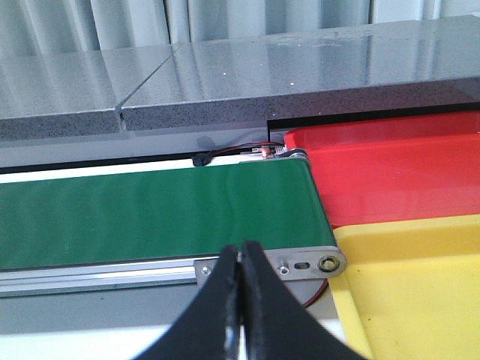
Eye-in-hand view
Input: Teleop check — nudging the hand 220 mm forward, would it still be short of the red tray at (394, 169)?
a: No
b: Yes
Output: b
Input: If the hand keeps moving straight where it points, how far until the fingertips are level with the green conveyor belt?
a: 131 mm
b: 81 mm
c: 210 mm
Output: c
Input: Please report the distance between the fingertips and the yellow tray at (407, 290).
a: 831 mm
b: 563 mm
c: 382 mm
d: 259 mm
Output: d
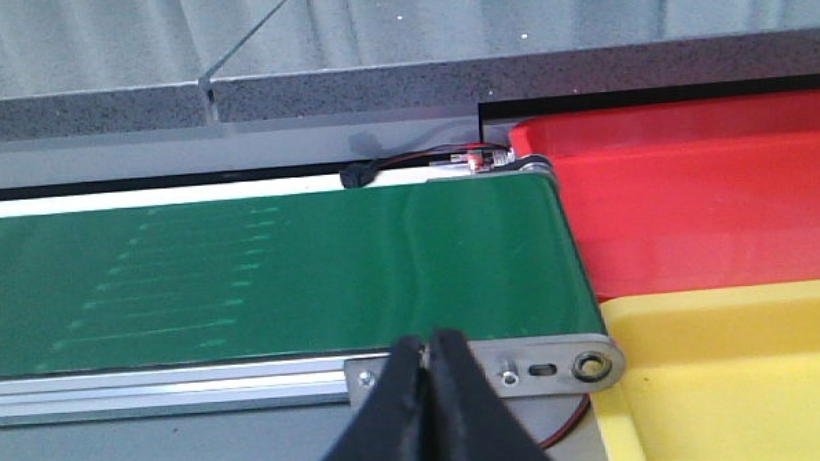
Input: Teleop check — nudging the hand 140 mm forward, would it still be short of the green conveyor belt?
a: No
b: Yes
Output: b
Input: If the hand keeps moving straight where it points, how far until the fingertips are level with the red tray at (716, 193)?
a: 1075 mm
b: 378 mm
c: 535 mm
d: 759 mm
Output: b
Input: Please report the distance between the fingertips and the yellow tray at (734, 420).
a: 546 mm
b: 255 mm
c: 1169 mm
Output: b
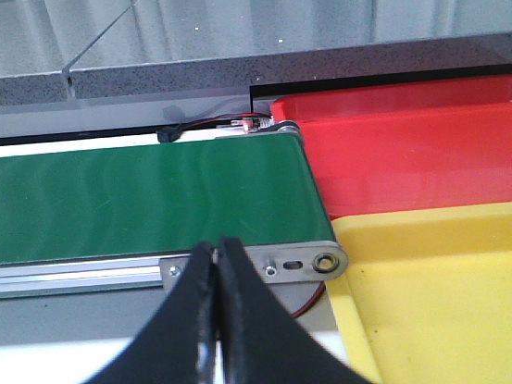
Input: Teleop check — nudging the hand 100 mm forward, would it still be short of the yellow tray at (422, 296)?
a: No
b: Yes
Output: b
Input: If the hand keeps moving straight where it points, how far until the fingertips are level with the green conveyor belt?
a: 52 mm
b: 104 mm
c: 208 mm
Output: c
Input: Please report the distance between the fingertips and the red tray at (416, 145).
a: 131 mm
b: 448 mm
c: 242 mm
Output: b
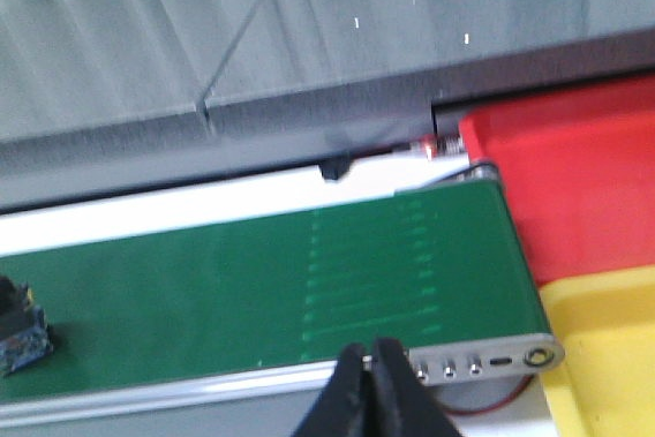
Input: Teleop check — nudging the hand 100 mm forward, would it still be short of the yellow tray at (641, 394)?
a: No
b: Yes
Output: b
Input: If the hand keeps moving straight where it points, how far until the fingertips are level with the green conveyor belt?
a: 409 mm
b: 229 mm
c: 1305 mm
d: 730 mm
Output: b
